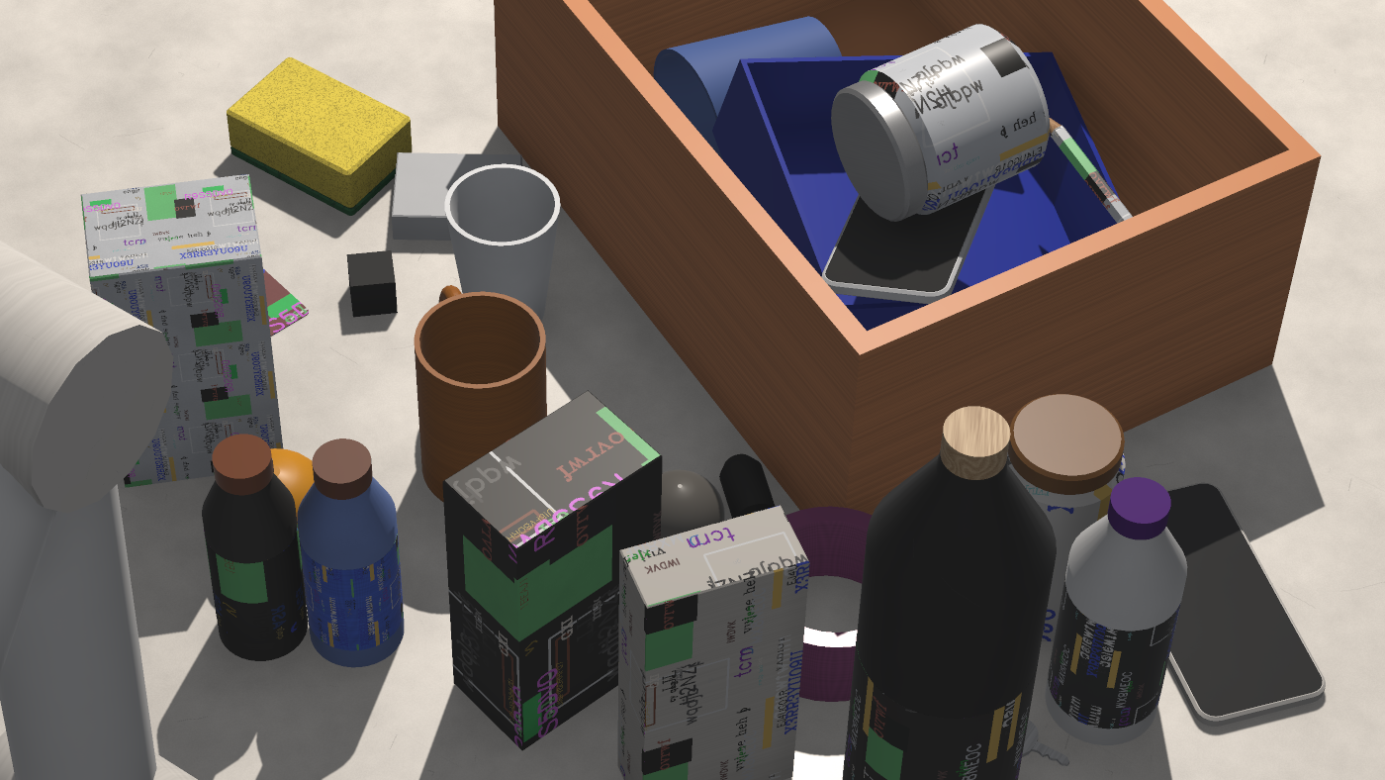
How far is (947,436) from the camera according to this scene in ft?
4.66

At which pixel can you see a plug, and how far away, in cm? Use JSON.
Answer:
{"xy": [745, 486], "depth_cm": 177.1}

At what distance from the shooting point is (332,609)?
1677 mm

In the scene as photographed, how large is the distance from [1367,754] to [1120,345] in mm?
261

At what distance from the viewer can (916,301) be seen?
173.4 centimetres

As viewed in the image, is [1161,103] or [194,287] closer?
[194,287]

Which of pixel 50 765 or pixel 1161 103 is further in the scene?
pixel 1161 103

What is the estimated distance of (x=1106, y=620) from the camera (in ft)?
5.29

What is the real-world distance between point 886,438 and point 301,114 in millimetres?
458

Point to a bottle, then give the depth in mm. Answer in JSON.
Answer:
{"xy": [1117, 619], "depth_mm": 1610}

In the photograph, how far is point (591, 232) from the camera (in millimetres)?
1919

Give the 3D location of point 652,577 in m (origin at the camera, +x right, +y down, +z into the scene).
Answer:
(-0.019, 0.090, 1.528)

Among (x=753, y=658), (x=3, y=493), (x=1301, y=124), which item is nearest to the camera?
(x=3, y=493)

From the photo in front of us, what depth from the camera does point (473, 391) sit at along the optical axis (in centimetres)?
171.0

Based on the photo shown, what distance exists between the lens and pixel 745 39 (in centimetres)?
193.5

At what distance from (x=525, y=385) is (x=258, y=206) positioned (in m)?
0.30

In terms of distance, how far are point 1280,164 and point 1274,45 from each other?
33.8 cm

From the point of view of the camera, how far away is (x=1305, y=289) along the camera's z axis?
1.92 m

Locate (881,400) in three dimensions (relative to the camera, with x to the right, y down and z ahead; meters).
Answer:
(0.100, 0.005, 1.681)
